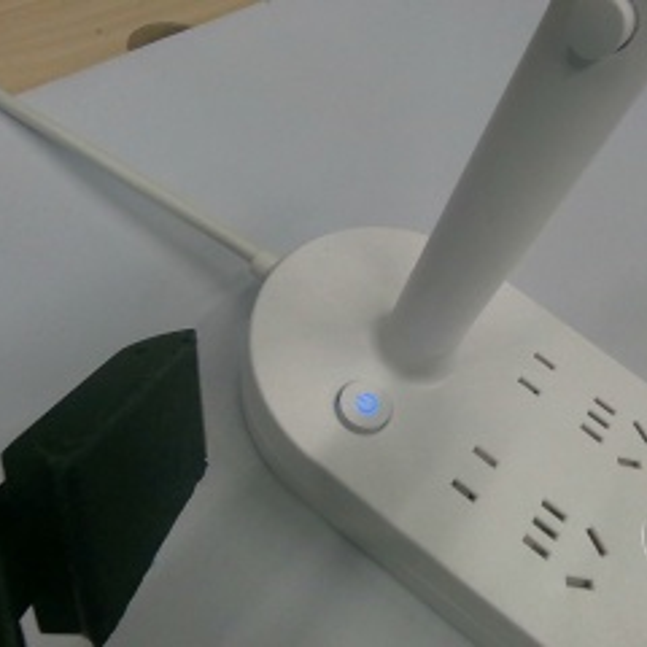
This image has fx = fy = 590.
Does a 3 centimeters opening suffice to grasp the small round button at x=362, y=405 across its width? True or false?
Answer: True
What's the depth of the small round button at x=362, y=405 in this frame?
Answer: Close to 0.165 meters.
